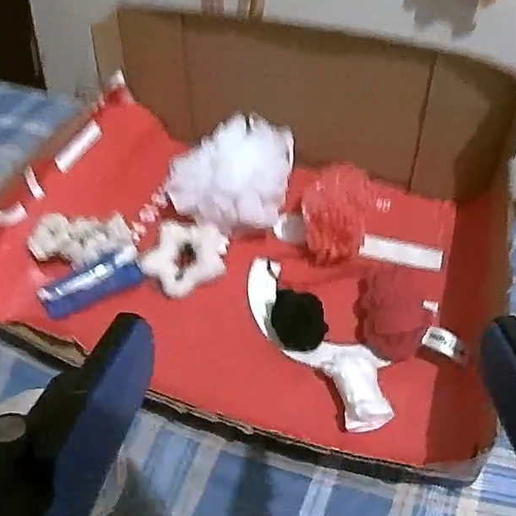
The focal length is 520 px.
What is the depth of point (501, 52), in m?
1.252
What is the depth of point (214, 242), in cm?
37.0
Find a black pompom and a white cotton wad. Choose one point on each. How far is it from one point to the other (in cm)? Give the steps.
Black pompom: pixel (296, 315), depth ≈ 32.0 cm
White cotton wad: pixel (230, 181), depth ≈ 36.9 cm
Offset in the image plane ≈ 9.7 cm
Depth offset = 36.9 − 32.0 = 4.9 cm
Distance = √(offset in the image plane² + depth offset²) = √(9.7² + 4.9²) = 10.9 cm
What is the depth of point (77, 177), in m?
0.408
